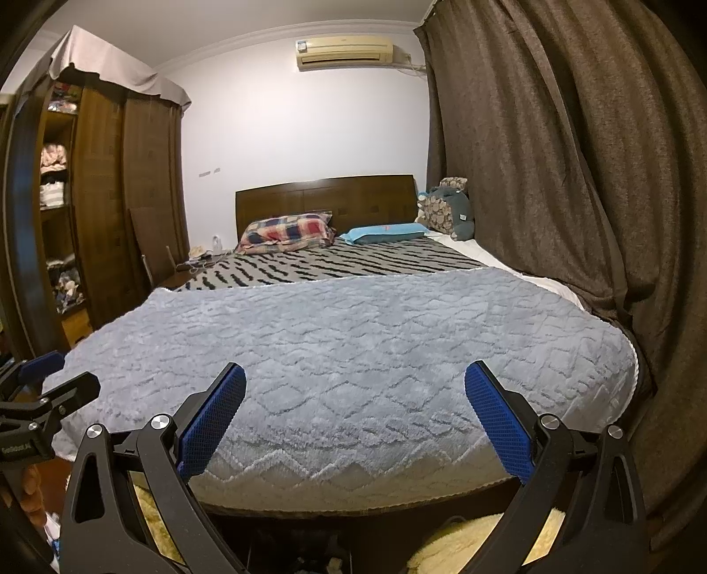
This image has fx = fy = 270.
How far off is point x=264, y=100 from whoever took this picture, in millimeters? 1820
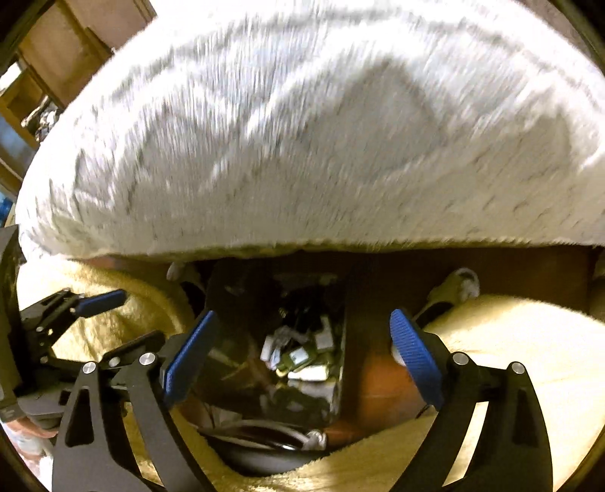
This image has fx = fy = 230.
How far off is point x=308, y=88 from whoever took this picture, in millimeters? 72
